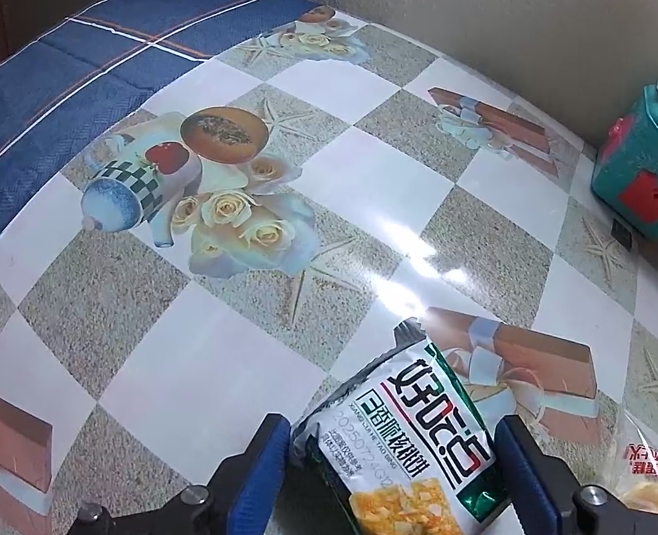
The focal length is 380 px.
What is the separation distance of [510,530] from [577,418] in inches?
2.46

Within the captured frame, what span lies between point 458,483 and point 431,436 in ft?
0.055

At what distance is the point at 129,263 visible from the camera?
149mm

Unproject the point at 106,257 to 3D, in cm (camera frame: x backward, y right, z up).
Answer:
(-14.9, -10.0, 0.8)

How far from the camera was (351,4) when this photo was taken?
11.48 inches

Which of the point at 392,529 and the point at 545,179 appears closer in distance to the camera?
the point at 392,529

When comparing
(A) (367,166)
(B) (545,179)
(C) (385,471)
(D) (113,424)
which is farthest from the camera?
(B) (545,179)

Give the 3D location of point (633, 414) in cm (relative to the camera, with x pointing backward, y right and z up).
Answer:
(-13.8, 15.6, -7.2)

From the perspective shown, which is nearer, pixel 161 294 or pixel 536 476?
pixel 536 476

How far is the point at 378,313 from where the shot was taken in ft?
0.495

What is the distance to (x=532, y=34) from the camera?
225 mm

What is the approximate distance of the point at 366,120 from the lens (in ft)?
0.698

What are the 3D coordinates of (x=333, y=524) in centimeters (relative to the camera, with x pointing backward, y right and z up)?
(-10.8, -0.1, -8.7)

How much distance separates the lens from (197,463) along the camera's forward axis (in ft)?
0.374

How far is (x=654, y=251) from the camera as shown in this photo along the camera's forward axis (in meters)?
0.206

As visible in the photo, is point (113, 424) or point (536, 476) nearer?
point (536, 476)

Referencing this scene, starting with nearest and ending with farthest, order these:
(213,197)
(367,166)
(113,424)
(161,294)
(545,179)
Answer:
1. (113,424)
2. (161,294)
3. (213,197)
4. (367,166)
5. (545,179)

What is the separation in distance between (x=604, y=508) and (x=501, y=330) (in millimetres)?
107

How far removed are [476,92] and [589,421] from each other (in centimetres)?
23.9

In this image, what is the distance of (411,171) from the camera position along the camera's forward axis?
0.640ft

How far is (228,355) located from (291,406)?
30 millimetres

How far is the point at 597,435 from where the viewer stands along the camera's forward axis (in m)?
0.132

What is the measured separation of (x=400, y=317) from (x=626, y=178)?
192mm
